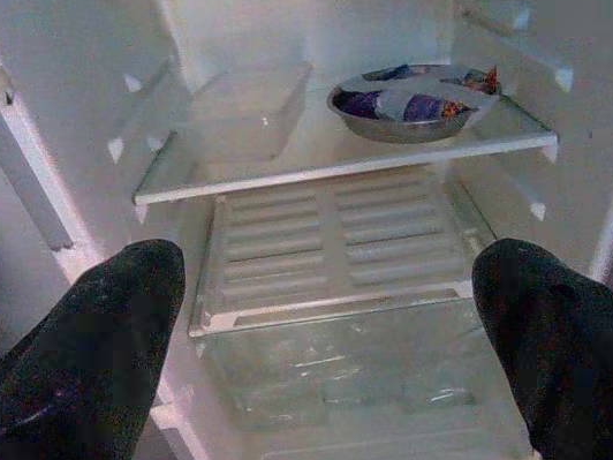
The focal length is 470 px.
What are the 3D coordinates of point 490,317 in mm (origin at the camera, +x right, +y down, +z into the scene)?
(37, 18, 94)

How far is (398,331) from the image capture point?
0.562 meters

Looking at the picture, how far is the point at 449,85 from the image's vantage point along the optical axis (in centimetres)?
44.0

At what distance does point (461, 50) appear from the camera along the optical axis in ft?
1.850

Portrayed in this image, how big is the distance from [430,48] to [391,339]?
1.194 ft

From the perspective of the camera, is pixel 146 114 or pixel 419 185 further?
pixel 419 185

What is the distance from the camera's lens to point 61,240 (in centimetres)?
33.2

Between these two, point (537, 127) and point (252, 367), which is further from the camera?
point (252, 367)

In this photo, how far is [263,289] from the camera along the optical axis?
52.4 cm

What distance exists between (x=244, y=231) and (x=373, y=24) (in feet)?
0.997

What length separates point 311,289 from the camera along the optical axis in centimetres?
51.3

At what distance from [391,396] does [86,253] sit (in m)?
0.461

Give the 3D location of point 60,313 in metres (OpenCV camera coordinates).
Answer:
(-0.037, 0.013, 0.070)

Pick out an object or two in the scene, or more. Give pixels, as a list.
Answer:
- clear container (246, 106)
- glass shelf (309, 153)

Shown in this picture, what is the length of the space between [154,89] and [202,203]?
0.567 feet

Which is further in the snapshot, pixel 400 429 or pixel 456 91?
pixel 400 429

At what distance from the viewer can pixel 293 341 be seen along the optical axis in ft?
1.930

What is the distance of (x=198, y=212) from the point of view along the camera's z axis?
24.16 inches
